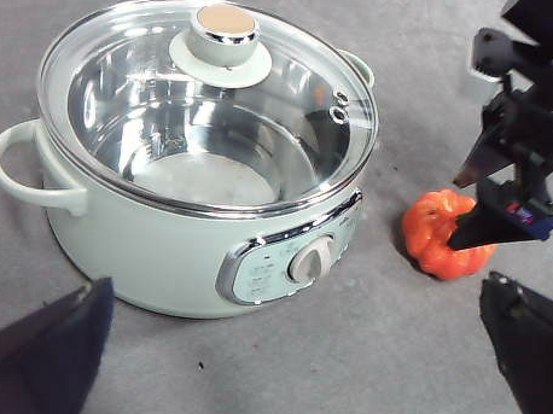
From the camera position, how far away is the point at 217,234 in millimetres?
335

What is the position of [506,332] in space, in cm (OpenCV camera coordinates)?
(5.0, 2.7, 11.9)

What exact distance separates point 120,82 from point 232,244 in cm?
19.4

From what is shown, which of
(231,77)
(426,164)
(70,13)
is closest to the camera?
(231,77)

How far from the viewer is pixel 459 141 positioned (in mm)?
642

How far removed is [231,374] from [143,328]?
0.075 m

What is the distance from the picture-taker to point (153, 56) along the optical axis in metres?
0.458

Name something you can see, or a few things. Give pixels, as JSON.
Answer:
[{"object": "domed glass lid", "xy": [207, 97]}]

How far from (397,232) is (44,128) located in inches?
12.79

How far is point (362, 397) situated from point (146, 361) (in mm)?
160

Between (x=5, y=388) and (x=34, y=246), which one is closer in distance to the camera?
(x=5, y=388)

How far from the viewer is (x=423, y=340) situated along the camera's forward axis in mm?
454

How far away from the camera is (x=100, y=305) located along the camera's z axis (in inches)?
4.91

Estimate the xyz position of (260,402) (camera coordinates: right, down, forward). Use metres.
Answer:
(-0.011, 0.139, 0.398)

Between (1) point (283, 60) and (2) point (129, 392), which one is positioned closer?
(2) point (129, 392)

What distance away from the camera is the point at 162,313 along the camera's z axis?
1.351 ft

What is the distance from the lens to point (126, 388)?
0.390 metres

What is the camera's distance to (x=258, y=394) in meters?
0.402
